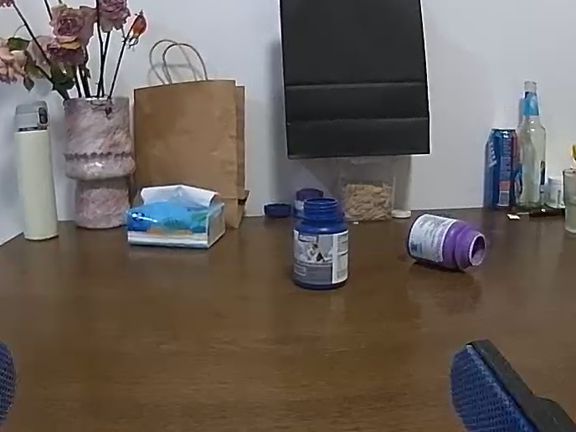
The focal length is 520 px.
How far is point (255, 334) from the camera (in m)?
0.46
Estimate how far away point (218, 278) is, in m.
0.63
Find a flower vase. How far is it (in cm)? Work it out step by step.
Location: (97, 148)
Endpoints: (64, 163), (135, 163)
Size in the image = 135 - 64 = 71 px
Real size ≈ 12.8 cm
Distance from the camera = focal length * real size / size in the image = 520 * 12.8 / 71 = 93.7 cm
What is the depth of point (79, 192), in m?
0.92
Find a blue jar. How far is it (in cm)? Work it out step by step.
Location: (320, 235)
Endpoints: (293, 243), (347, 243)
Size in the image = 347 - 293 = 54 px
Real size ≈ 6.1 cm
Distance from the camera = focal length * real size / size in the image = 520 * 6.1 / 54 = 58.7 cm
